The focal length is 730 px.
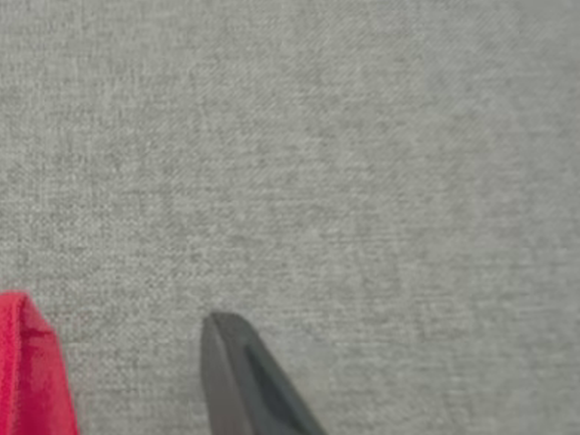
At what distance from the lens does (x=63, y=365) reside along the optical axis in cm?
10.9

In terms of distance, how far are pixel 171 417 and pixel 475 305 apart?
2.04 inches

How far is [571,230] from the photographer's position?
5.54 inches

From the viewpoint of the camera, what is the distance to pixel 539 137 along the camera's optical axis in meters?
0.15

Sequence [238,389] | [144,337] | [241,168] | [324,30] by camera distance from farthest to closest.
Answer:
[324,30] → [241,168] → [144,337] → [238,389]

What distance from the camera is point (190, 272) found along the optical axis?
123 mm

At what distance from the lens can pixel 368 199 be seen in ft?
0.45

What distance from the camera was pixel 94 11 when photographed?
0.15 meters

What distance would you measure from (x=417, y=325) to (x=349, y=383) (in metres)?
0.01

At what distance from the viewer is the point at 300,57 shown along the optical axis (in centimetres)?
15.2

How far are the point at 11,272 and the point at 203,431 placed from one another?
0.04 metres

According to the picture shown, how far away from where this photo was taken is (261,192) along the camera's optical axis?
134mm

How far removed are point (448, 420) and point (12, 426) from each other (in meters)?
0.07

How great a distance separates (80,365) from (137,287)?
0.02m

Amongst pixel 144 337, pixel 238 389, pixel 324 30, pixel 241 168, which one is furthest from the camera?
pixel 324 30

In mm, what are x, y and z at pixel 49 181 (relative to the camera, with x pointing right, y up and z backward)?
(-42, 7, -127)

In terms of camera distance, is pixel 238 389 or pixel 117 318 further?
pixel 117 318

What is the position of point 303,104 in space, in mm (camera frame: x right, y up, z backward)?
(2, 21, -145)

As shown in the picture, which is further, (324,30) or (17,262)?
(324,30)

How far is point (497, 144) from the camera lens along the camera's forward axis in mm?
148

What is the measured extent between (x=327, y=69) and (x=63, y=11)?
0.05m

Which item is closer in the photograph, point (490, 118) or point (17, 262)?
point (17, 262)

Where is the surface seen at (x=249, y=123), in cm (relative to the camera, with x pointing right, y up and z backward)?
(-0.8, 1.7, -14.1)
